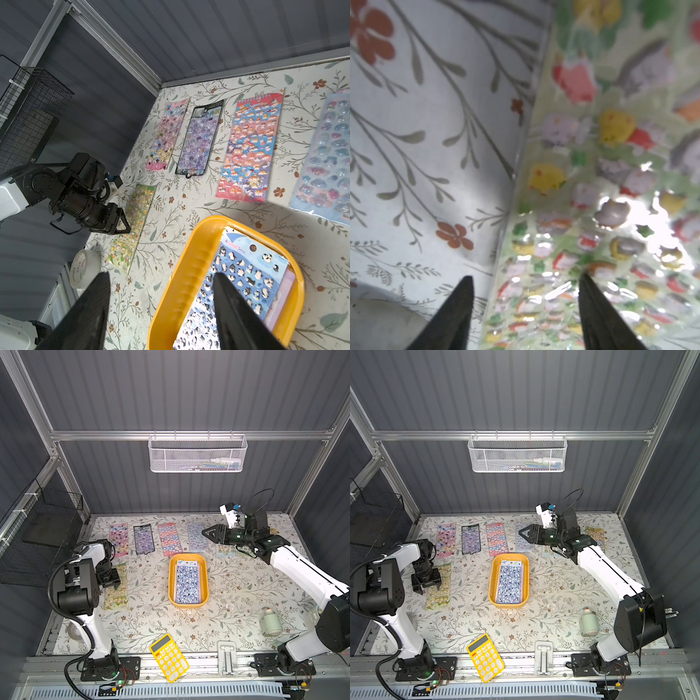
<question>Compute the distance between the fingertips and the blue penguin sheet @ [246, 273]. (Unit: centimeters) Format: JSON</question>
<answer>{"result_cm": 24.8}</answer>
